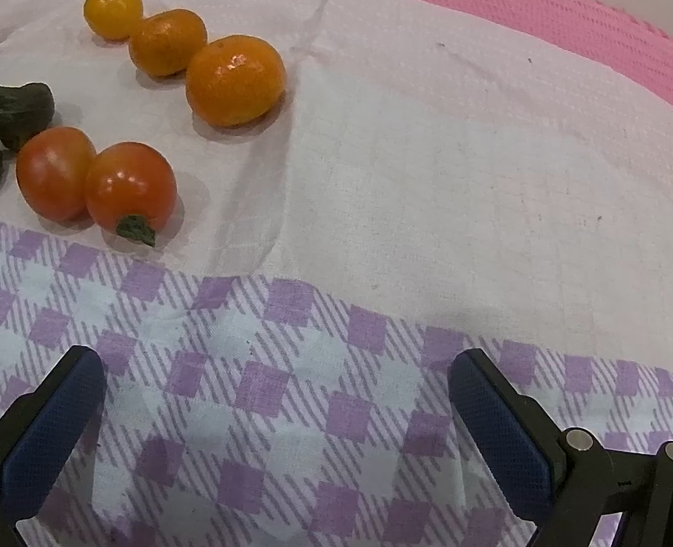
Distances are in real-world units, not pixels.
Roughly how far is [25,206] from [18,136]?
0.110 ft

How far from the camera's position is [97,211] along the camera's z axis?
0.111m

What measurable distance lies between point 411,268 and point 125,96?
14.8 cm

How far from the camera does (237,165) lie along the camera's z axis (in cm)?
14.6

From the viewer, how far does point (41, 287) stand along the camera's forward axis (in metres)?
0.112

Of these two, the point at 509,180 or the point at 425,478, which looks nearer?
the point at 425,478

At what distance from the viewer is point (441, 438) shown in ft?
0.362

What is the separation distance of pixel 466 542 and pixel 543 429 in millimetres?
50

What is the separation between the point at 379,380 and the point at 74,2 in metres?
0.315

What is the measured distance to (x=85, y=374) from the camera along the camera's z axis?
91 millimetres

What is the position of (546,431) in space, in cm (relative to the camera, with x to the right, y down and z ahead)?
(4.5, 3.3, 7.4)

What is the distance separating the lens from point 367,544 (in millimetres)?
93

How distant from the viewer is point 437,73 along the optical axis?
192 mm

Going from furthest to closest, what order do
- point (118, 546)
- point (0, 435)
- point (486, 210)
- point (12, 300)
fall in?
1. point (486, 210)
2. point (12, 300)
3. point (118, 546)
4. point (0, 435)

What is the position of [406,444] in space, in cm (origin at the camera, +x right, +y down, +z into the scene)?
(2.1, 4.8, 10.8)

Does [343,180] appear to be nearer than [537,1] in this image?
Yes

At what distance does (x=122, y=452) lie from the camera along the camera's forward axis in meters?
0.095

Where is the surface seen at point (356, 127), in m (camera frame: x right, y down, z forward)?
(0.009, -0.058, 0.159)

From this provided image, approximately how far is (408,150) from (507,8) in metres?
0.218

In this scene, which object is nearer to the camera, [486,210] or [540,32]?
[486,210]

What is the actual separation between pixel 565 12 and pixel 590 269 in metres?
0.291

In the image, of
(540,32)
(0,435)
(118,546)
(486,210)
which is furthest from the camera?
(540,32)

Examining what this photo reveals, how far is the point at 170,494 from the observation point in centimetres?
9.2
